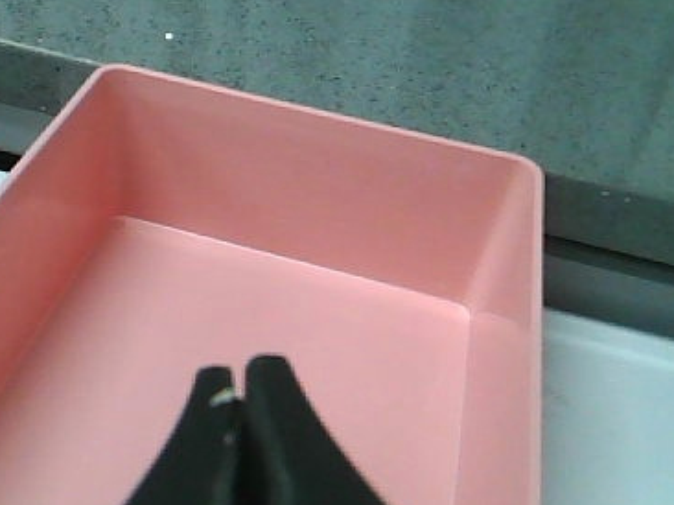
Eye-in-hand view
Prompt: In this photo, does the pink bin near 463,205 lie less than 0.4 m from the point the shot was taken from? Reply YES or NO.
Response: NO.

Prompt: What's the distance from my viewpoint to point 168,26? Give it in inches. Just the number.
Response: 21.1

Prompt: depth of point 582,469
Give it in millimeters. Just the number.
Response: 465

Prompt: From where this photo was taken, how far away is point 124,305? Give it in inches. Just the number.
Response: 18.9

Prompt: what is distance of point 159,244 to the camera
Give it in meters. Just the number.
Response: 0.521

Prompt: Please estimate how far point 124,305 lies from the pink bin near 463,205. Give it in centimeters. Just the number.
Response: 18.8

